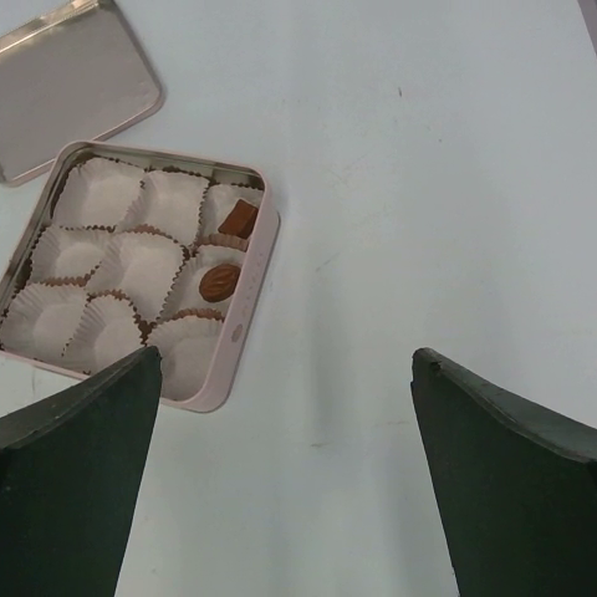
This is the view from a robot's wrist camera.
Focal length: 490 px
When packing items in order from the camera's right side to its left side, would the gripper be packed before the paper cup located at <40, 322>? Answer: Yes
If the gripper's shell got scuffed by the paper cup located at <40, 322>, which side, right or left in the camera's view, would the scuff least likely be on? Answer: Right
